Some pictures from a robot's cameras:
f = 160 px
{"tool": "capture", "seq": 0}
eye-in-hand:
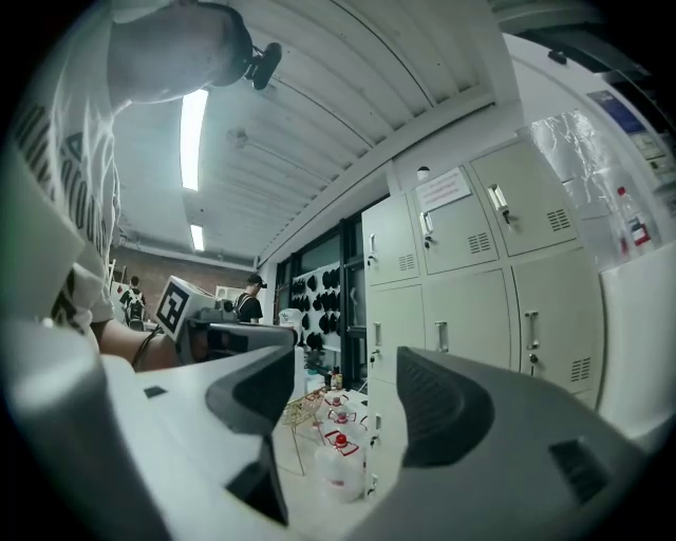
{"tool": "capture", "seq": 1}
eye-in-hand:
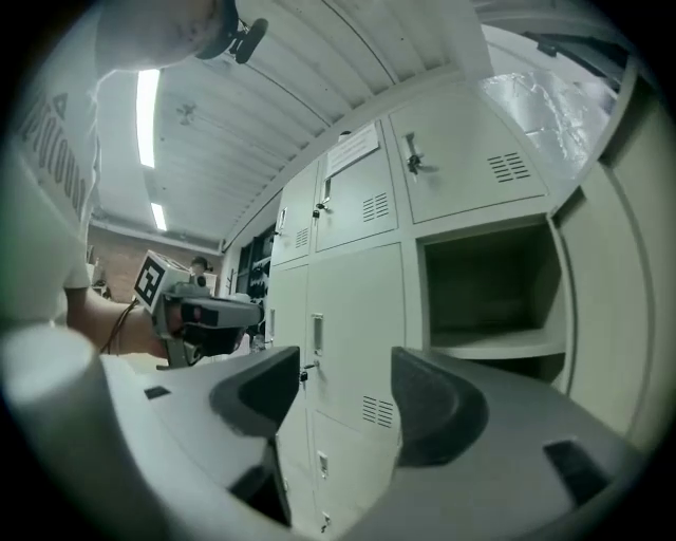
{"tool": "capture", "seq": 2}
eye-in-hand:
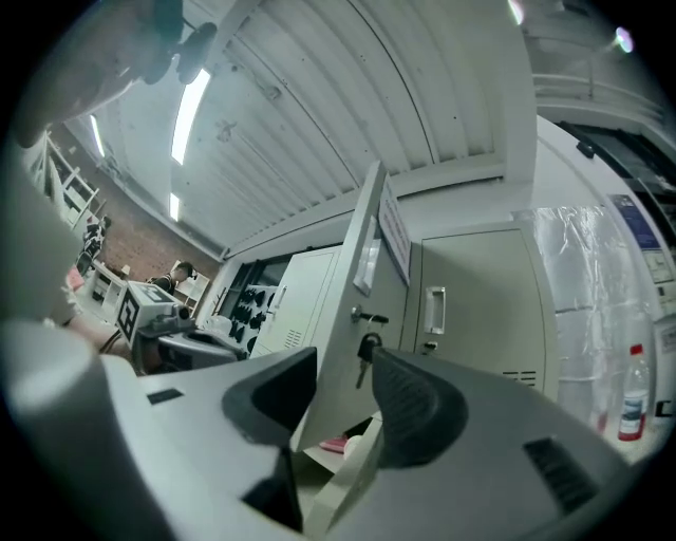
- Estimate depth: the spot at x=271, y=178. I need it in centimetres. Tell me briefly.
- Roughly 163.9 cm.
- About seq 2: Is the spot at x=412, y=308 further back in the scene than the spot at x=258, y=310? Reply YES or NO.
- NO.
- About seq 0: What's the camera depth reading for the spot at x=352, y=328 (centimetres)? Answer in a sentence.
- It's 181.9 cm away.
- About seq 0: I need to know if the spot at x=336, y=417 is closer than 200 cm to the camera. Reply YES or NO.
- YES.
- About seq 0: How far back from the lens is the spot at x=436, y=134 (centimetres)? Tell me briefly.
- 104.9 cm from the camera.
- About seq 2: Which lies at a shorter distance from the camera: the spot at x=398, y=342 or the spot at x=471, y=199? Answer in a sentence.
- The spot at x=398, y=342 is closer.
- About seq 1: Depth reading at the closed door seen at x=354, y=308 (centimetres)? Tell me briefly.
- Roughly 34.7 cm from the viewpoint.
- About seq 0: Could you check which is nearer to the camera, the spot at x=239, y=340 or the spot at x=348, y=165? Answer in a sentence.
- The spot at x=239, y=340 is the nearer one.
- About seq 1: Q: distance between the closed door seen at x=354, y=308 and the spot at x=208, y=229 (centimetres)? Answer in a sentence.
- It's about 480.5 cm.
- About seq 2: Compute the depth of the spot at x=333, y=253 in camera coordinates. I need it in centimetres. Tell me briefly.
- 61.6 cm.
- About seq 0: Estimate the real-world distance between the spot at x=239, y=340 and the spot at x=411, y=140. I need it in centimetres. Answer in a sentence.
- It's about 180.4 cm.
